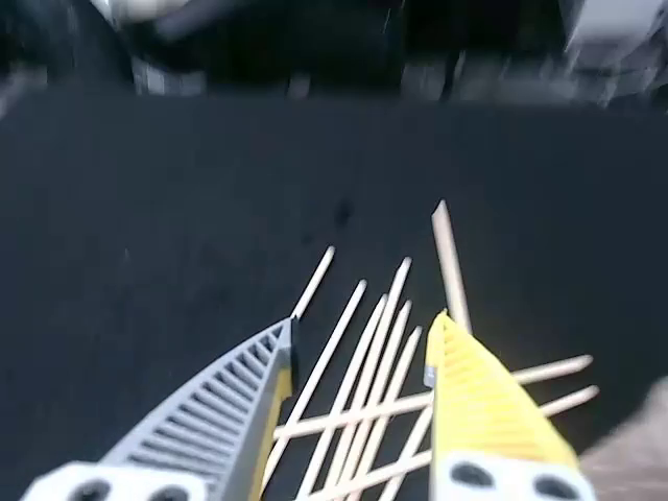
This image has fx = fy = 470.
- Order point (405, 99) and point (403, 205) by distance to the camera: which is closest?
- point (403, 205)
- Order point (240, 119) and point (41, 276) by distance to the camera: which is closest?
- point (41, 276)
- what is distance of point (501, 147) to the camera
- 15.0 inches
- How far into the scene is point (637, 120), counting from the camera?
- 15.0 inches
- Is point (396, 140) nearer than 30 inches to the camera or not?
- yes
